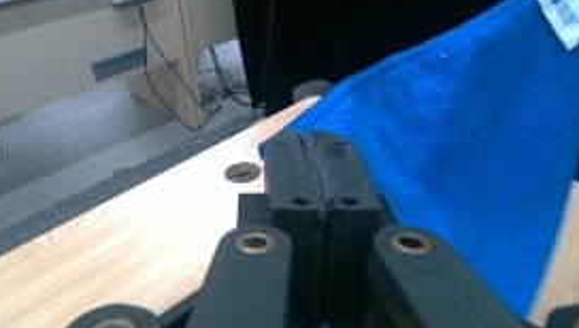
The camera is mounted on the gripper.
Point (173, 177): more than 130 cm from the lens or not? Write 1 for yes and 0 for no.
0

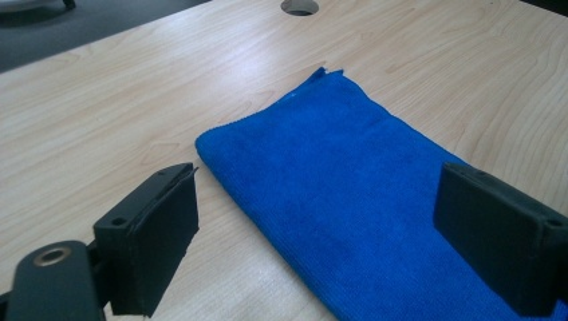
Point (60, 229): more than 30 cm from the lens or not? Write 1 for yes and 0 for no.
0

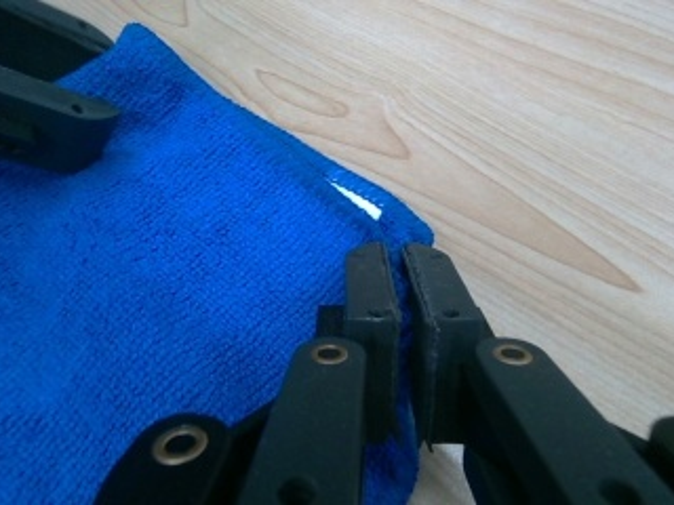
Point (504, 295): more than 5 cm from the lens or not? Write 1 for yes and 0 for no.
1

